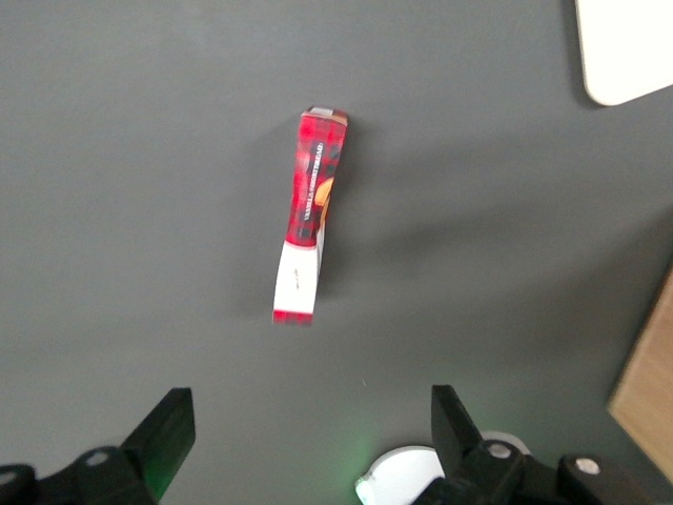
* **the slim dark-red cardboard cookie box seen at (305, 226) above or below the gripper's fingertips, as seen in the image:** Above.
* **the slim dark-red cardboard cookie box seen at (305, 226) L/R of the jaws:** Left.
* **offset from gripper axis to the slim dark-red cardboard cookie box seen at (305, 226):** 0.7 inches to the left, 1.7 inches up.
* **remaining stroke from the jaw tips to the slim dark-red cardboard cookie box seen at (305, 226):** 9.0 inches.
